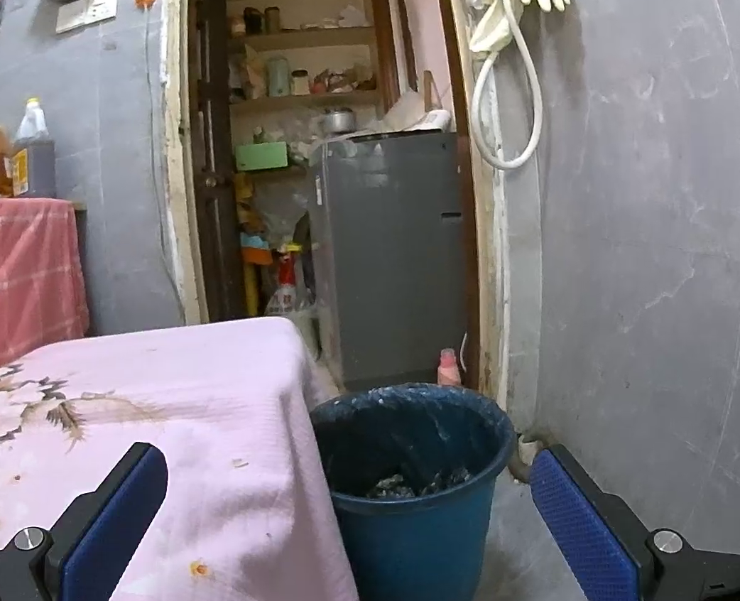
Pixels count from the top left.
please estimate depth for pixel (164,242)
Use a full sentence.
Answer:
The picture puts pixel (164,242) at a depth of 88.3 centimeters.
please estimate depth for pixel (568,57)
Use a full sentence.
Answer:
The picture puts pixel (568,57) at a depth of 74.1 centimeters.
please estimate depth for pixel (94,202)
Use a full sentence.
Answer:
The picture puts pixel (94,202) at a depth of 83.0 centimeters.
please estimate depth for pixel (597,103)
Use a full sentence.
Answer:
The picture puts pixel (597,103) at a depth of 69.1 centimeters.
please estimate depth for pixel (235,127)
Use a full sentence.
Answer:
The picture puts pixel (235,127) at a depth of 200.7 centimeters.
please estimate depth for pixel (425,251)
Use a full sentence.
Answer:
The picture puts pixel (425,251) at a depth of 137.4 centimeters.
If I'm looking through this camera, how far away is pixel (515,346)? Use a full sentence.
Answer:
Judging by eye, pixel (515,346) is 105.1 centimeters from the camera.
